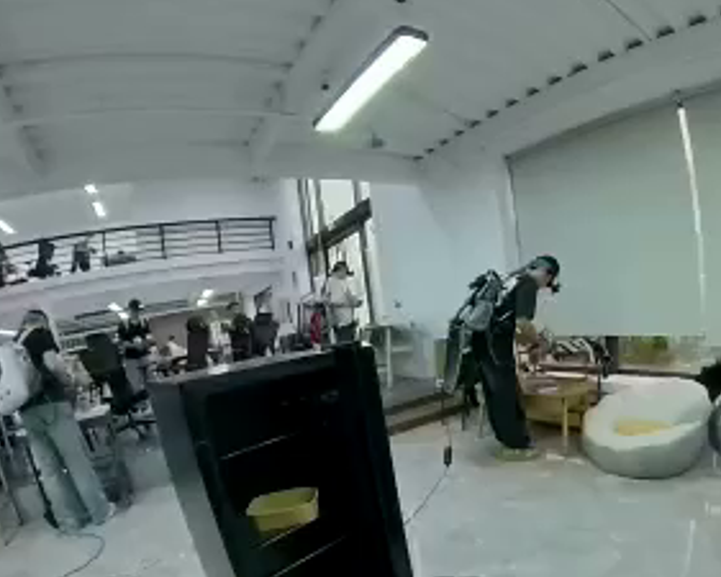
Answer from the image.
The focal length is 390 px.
In this picture, how far from the camera is point 311,170? Give it in metres. approximately 4.05 m
Which lies at a shorter distance from the camera: point 373,132 or point 627,193? point 627,193
Would you say point 696,503 is behind point 678,424, depth-wise, from the camera's view? Yes or no? no
what is distance of point 424,293 to the camera
Give it in metres. approximately 4.66 m
how far away is point 678,424 from point 311,170
Give it in metres. approximately 3.86 m
depth of point 650,329
Give it in metres. approximately 2.57 m
